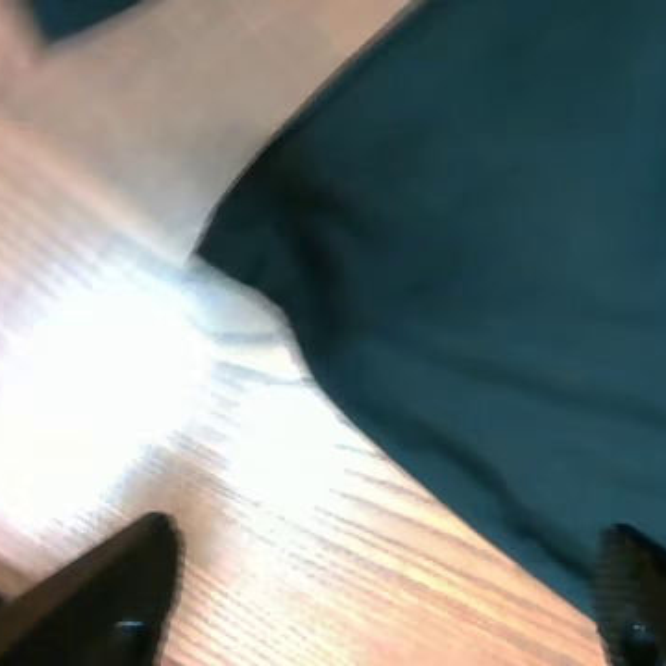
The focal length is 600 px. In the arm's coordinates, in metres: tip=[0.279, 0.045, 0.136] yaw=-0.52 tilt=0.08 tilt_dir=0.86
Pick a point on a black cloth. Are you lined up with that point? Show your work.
Black cloth: pixel (600, 228)
Spot straight below the gripper: (383, 280)
Gap right in the picture ≈ 0.080 m
Gap up in the picture ≈ 0.022 m
Picture right, in the arm's axes = (cos(yaw), sin(yaw)) = (cos(-0.52), sin(-0.52)) = (0.868, -0.497)
Picture up, in the arm's axes = (-sin(yaw), cos(yaw)) = (0.497, 0.868)
Move = gap right * picture right + gap up * picture up = 0.080 * (0.868, -0.497) + 0.022 * (0.497, 0.868) = (0.080, -0.021) m
Goal = tip + move = (0.279, 0.045) + (0.080, -0.021) = (0.359, 0.024) m
Length of the move = sqrt(0.080^2 + (-0.021)^2) = 0.083 m
Lined up (within 0.02 m)? 0.083 >= 0.02, so no
